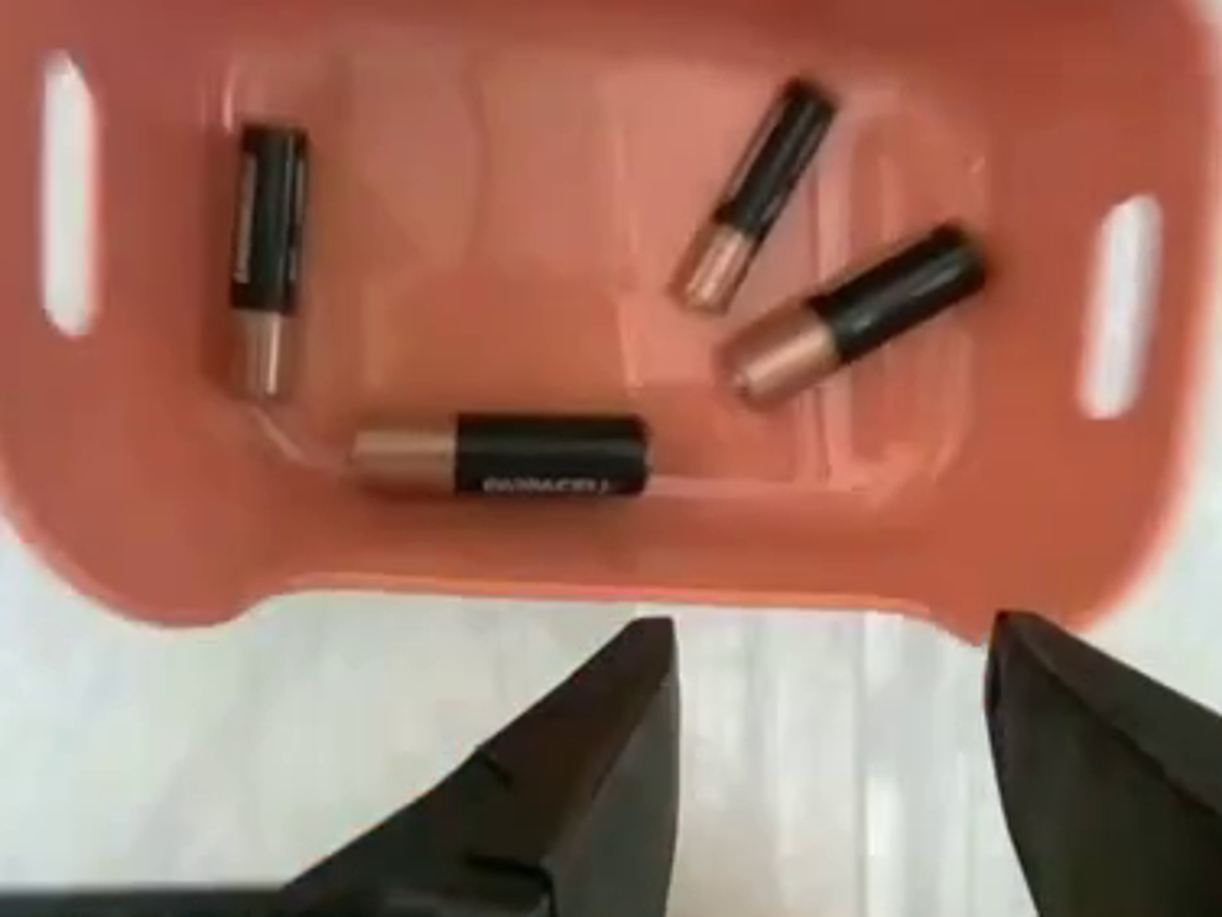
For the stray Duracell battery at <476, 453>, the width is 13 millimeters.
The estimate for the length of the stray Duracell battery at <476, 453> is 48 millimeters.
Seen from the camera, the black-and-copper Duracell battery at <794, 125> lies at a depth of 177 millimeters.
